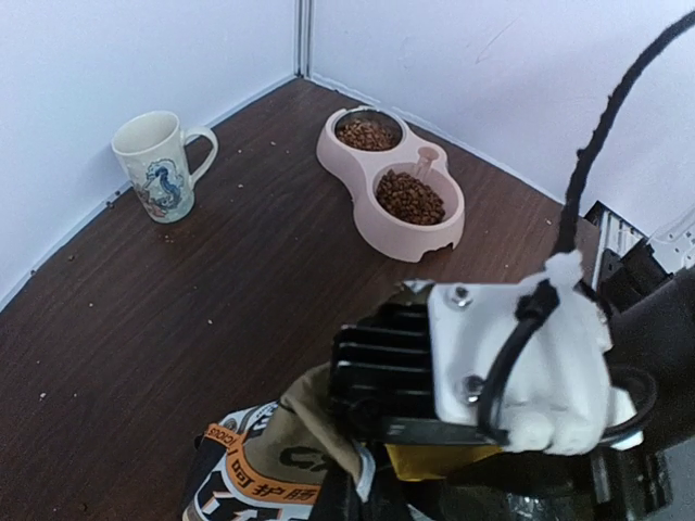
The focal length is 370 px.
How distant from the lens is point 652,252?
36.0cm

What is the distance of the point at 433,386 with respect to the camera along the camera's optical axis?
7.3 cm

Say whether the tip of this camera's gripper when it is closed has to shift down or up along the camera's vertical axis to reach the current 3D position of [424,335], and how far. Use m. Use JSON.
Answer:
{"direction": "up", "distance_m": 0.038}

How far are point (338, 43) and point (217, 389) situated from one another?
0.70 m

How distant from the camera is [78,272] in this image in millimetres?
418

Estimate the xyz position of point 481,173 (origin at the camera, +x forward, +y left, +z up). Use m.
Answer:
(0.603, -0.221, 0.174)

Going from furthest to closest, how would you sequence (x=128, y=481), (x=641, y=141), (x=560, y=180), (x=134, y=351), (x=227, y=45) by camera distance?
(x=560, y=180), (x=227, y=45), (x=641, y=141), (x=134, y=351), (x=128, y=481)

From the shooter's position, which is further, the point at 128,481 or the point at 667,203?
the point at 667,203

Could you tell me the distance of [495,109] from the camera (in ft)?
1.98

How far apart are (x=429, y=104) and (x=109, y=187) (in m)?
0.62

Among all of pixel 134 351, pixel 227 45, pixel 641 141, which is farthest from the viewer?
pixel 227 45

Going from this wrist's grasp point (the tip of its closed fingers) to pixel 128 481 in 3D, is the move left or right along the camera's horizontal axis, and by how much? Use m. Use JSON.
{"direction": "left", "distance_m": 0.245}

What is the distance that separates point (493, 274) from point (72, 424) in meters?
0.58

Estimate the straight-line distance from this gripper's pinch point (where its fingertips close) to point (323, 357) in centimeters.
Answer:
31.2

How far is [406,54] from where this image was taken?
0.62 m

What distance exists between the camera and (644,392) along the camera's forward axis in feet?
0.25

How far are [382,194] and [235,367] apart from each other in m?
0.30

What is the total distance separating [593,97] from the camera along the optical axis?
1.556ft

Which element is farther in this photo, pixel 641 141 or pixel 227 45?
pixel 227 45

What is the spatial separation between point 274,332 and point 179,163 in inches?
9.79

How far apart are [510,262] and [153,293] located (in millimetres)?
495

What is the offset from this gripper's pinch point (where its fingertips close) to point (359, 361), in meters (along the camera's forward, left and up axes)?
(-0.014, 0.000, 0.033)

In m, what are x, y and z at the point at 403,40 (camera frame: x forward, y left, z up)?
(0.602, -0.090, 0.443)

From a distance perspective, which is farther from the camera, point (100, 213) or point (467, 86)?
point (467, 86)

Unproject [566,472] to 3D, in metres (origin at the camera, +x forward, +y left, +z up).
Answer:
(0.091, -0.067, -0.064)

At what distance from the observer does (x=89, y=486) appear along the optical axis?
10.98 inches

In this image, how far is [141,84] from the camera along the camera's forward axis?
45.2cm
